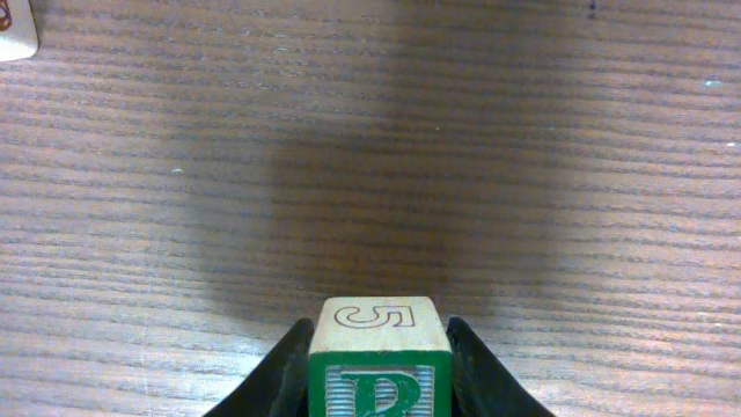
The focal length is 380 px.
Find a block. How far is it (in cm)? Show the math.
Position in the image: (379, 351)
Edges: (309, 356), (452, 356)
Size in the image = 452 - 309 = 143 px
Real size: about 2.8 cm
Distance = focal length * real size / size in the image = 380 * 2.8 / 143 = 7.4 cm
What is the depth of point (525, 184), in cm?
10.3
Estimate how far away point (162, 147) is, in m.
0.100
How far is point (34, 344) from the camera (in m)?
0.106
